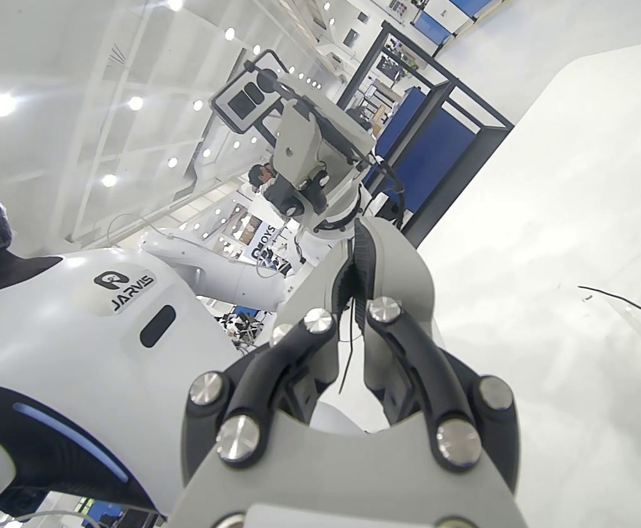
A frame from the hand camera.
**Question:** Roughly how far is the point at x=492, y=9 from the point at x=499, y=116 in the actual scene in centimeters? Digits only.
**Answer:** 439

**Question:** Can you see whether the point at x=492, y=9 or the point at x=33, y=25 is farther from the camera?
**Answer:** point at x=492, y=9

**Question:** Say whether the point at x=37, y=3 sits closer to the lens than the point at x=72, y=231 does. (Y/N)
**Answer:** Y

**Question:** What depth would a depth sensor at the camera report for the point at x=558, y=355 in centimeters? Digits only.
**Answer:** 32

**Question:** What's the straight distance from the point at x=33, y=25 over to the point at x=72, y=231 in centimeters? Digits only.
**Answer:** 291

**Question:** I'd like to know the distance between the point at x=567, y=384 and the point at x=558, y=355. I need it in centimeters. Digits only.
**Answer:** 3

